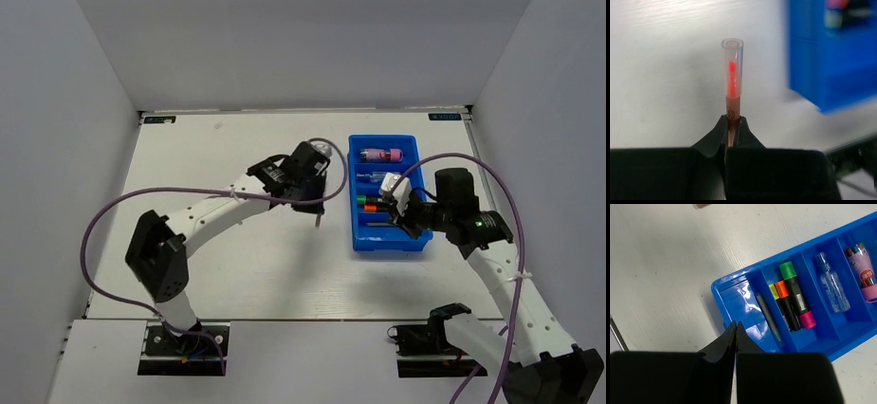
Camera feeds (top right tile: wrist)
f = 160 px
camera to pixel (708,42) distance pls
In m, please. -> 0.22 m
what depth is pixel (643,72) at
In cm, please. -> 22 cm
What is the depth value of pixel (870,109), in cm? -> 36 cm
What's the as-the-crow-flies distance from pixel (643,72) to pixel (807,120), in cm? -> 29 cm
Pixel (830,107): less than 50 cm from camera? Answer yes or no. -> Yes
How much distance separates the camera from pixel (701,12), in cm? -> 20 cm
